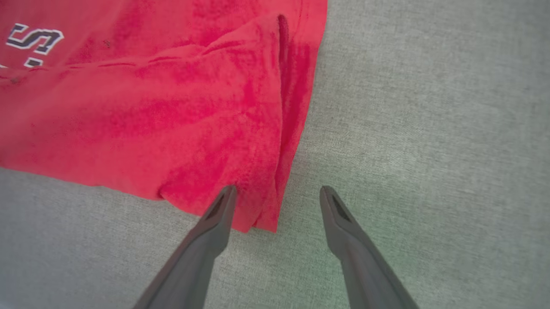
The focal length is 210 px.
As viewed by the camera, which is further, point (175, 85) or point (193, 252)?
point (175, 85)

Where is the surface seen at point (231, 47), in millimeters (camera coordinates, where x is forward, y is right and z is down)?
(120, -24, -60)

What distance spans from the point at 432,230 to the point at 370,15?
139mm

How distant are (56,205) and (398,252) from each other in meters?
0.242

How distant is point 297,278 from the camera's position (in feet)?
0.406

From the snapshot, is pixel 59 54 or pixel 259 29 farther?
pixel 59 54

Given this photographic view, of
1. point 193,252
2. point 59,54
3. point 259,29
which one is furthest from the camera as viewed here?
point 59,54

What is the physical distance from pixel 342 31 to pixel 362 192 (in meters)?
0.105

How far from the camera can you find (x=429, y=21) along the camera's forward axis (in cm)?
13.4

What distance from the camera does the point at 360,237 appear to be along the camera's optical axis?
0.073 metres

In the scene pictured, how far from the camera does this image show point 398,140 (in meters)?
0.125

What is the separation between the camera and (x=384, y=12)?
13.8 centimetres

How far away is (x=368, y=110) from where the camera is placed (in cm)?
12.9

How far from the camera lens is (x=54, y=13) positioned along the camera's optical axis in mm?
172

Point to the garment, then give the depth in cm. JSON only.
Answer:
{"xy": [172, 115], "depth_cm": 13.1}

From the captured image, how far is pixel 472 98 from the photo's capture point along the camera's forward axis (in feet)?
0.406

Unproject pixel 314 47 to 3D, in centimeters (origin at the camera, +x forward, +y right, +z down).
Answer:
(13.4, 2.5, -6.7)
